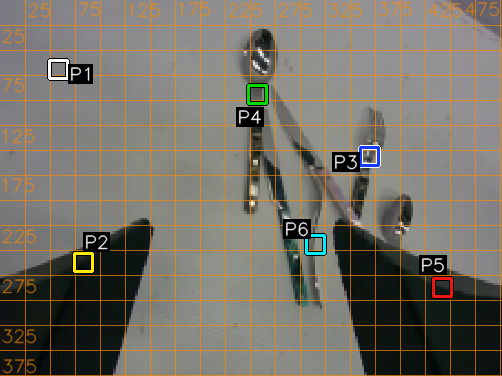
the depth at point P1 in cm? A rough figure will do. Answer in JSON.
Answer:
{"value_cm": 31}
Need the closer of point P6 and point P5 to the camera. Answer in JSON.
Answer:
{"value": "point P5"}
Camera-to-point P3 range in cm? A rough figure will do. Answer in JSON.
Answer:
{"value_cm": 39}
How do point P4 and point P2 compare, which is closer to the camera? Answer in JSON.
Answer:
{"value": "point P2"}
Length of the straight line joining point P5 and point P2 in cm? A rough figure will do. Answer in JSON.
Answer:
{"value_cm": 10}
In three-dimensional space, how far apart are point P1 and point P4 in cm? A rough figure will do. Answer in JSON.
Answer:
{"value_cm": 21}
